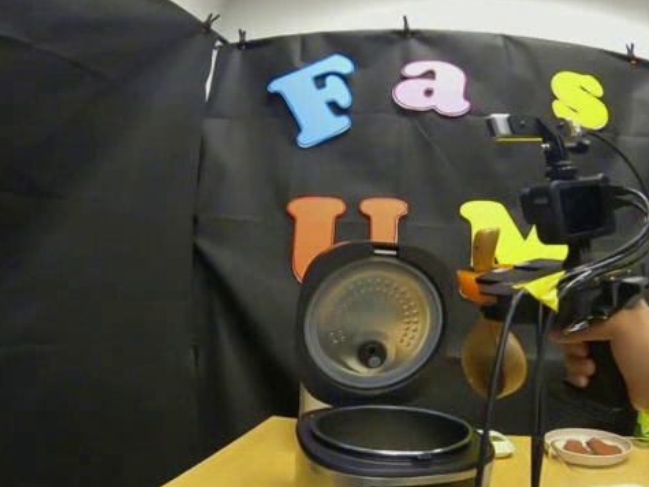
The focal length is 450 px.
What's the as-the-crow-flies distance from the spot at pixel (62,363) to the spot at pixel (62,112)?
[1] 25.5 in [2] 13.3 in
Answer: [1]
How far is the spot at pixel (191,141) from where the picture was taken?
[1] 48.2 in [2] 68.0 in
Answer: [1]
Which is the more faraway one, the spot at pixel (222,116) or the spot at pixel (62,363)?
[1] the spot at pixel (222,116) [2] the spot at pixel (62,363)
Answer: [1]
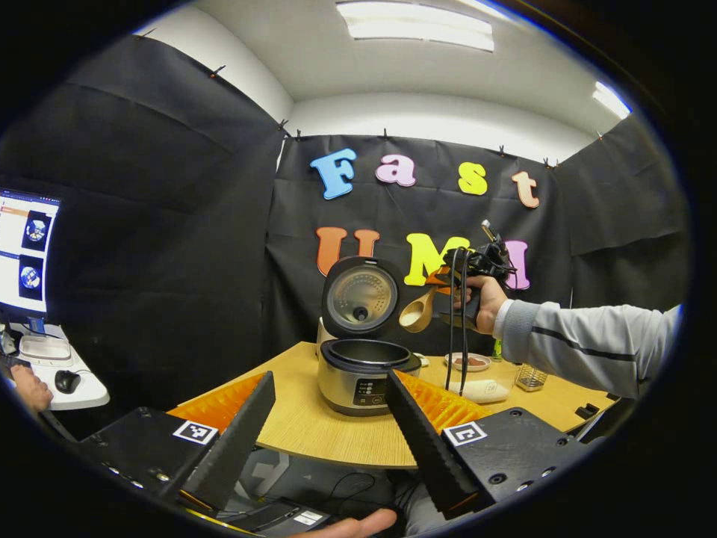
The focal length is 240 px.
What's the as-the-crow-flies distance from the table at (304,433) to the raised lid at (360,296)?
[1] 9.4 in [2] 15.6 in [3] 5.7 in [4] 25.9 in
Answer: [2]
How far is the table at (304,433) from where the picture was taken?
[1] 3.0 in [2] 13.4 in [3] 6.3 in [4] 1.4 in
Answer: [2]
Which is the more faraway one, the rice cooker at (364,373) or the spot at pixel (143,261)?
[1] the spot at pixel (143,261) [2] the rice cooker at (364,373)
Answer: [1]
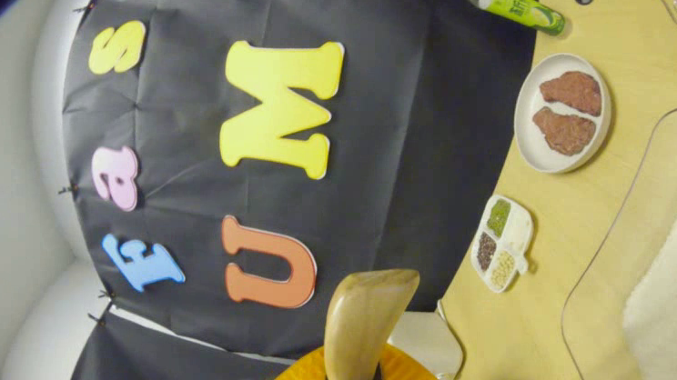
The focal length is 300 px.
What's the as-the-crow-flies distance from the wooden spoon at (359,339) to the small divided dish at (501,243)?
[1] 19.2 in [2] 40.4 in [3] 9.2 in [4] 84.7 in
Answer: [1]
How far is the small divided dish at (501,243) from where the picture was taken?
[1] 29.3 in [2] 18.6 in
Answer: [2]
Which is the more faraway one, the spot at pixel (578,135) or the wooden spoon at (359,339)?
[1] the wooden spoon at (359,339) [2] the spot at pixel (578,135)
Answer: [2]
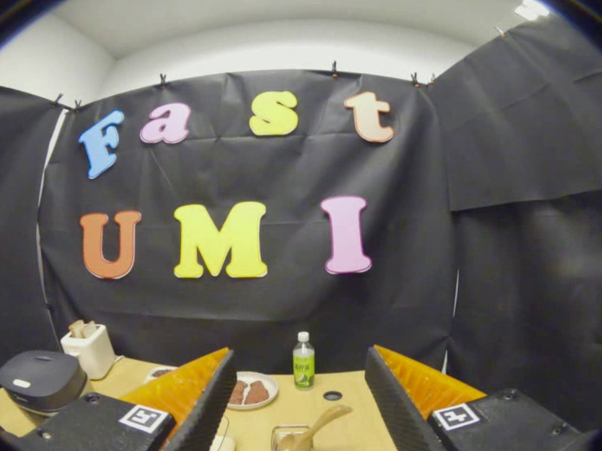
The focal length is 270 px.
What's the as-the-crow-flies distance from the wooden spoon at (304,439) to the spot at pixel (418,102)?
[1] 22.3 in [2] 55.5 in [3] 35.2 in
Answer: [2]
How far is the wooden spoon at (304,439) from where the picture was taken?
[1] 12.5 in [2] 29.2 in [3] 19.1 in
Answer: [1]
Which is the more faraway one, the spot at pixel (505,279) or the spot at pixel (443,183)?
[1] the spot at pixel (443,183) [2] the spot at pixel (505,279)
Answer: [1]
